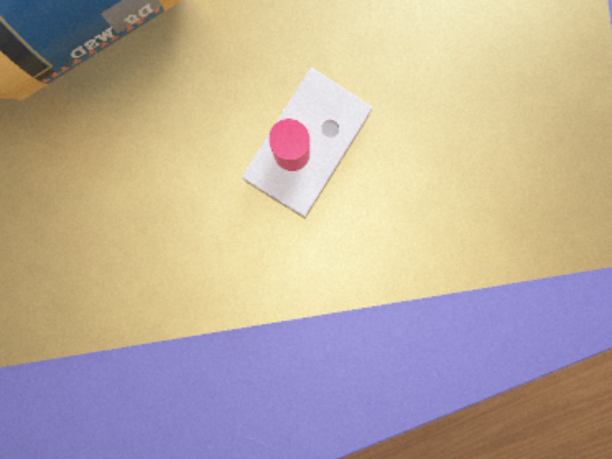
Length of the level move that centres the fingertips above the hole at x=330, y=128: 4.8 inches
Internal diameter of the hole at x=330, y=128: 0.4 inches
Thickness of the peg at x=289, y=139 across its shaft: 0.7 inches
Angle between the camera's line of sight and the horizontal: 85°
